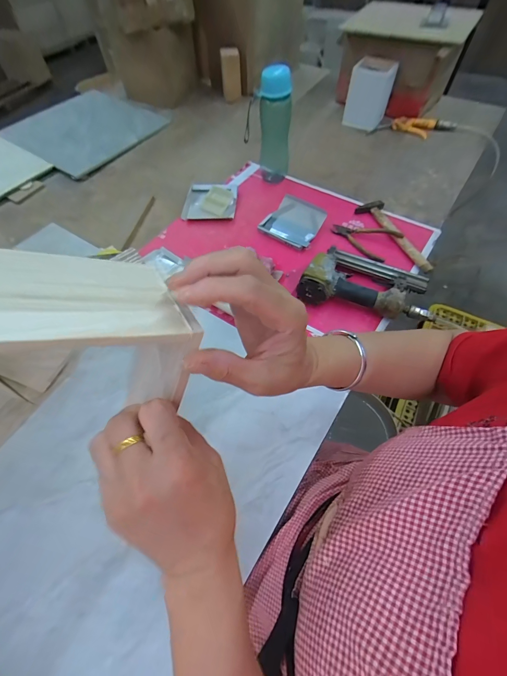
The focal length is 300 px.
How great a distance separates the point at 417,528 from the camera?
0.664 feet

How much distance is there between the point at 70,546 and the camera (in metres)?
0.395

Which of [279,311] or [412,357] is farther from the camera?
[412,357]

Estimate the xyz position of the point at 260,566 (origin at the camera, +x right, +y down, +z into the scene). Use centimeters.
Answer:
(0.9, 30.4, 39.6)

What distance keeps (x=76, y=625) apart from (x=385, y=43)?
1502 millimetres

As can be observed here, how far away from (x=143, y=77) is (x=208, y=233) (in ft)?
2.531

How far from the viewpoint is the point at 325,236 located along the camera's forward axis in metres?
0.704

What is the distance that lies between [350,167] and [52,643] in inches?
45.86

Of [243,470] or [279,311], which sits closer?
[279,311]

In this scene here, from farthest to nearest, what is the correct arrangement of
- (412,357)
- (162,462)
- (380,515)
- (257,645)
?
(257,645)
(412,357)
(380,515)
(162,462)

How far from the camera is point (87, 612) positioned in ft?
1.172

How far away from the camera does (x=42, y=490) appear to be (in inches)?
16.85

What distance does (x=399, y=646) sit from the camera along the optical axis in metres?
0.162

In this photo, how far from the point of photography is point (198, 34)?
1022 mm

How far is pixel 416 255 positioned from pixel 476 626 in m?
0.647

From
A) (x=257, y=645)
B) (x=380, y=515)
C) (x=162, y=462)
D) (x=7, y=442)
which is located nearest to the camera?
(x=162, y=462)

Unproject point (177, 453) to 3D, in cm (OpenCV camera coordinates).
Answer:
(-4.9, 7.4, 19.2)

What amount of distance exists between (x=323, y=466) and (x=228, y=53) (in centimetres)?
124.6

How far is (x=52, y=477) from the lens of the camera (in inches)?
17.14

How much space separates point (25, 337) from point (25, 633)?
44.3 centimetres

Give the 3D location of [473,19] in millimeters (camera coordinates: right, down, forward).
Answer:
(678, -984, 917)

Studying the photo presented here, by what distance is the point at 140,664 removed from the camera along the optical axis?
335 mm

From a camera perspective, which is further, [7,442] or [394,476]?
[7,442]
